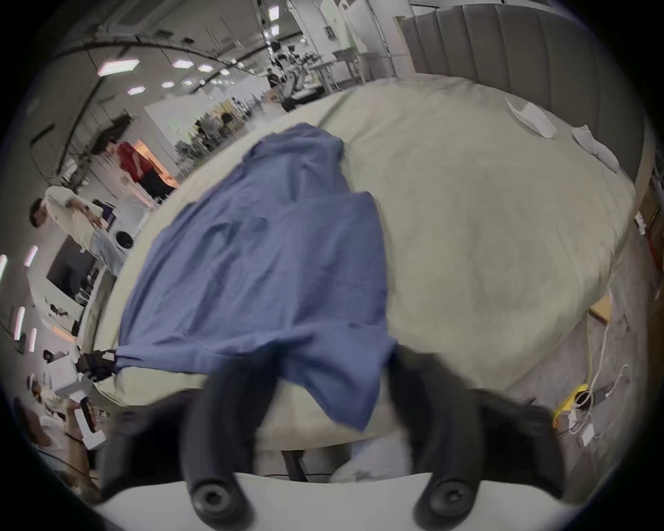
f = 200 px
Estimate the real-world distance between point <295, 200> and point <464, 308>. 8.4 inches.
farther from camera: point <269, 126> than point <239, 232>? Yes.
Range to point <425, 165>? 7.7 inches.
